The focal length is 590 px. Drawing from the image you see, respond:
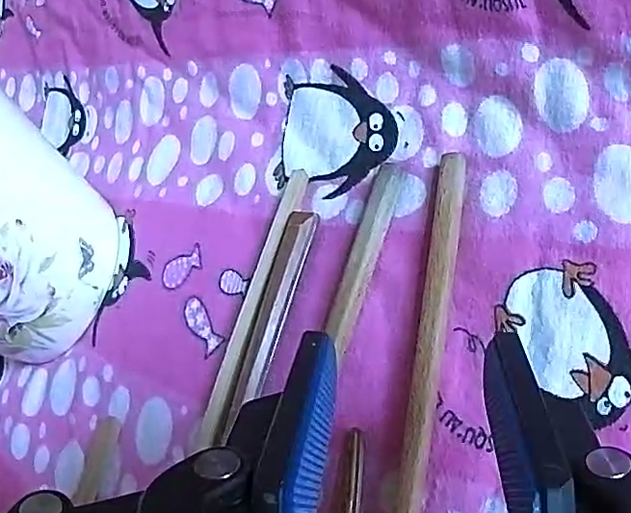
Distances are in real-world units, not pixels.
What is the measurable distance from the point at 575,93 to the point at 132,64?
0.723 feet

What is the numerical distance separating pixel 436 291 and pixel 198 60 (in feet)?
0.533

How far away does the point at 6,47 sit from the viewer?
14.20 inches

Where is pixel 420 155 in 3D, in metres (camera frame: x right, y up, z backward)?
(0.035, 0.034, -0.196)

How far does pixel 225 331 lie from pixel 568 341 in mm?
115

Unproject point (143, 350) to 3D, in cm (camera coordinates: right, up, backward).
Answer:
(-6.8, -3.7, -22.4)

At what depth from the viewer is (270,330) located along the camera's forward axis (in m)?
0.196

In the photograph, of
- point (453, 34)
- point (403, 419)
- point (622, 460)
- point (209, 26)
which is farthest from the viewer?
point (209, 26)

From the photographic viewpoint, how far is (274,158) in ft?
0.753

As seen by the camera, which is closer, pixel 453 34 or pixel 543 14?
pixel 543 14

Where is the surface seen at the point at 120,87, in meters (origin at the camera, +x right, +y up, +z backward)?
(-0.105, 0.087, -0.295)

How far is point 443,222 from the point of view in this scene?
7.04 inches

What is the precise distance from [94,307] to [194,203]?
6.6 centimetres

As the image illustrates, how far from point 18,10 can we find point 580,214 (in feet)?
1.238

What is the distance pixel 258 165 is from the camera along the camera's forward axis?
0.761ft

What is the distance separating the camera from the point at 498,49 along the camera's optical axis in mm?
184

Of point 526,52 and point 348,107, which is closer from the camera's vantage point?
point 526,52

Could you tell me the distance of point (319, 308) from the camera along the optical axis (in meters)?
0.193

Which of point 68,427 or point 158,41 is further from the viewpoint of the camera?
point 158,41

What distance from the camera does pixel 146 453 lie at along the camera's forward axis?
203mm

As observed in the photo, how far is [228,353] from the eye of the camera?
0.200 metres

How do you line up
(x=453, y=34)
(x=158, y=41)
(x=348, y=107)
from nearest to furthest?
(x=453, y=34)
(x=348, y=107)
(x=158, y=41)

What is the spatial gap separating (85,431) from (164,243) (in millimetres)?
85
